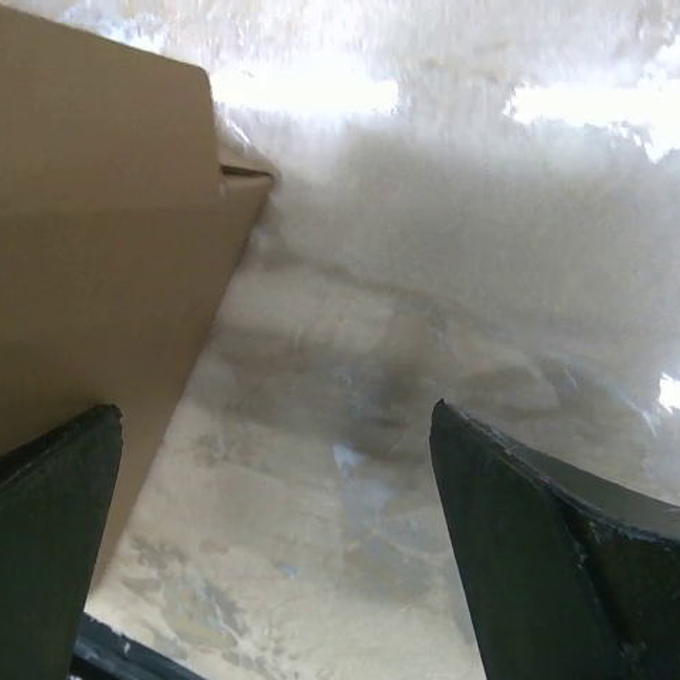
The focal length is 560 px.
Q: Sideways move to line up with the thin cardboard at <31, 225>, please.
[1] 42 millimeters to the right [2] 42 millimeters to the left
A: [2] 42 millimeters to the left
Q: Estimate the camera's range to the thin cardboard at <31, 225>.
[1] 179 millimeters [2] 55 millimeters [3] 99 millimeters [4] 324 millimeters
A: [3] 99 millimeters
